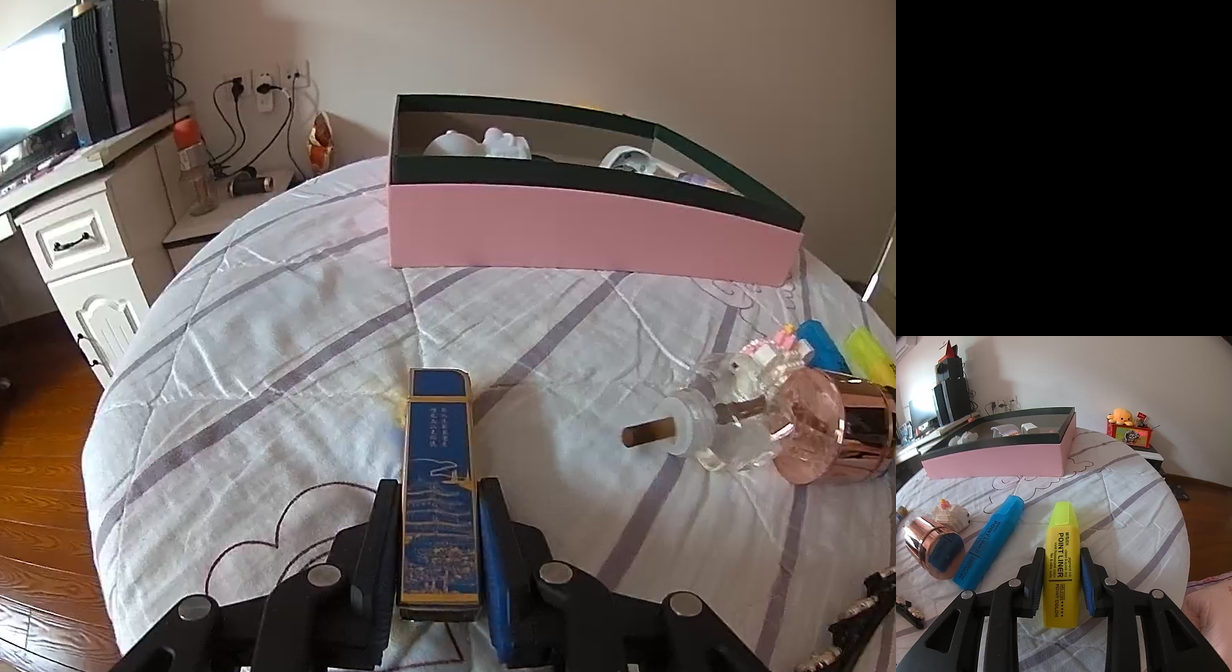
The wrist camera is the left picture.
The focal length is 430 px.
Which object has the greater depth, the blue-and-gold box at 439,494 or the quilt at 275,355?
The quilt is further.
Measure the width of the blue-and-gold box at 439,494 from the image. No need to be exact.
2 cm
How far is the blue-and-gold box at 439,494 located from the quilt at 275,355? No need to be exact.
About 10 cm.
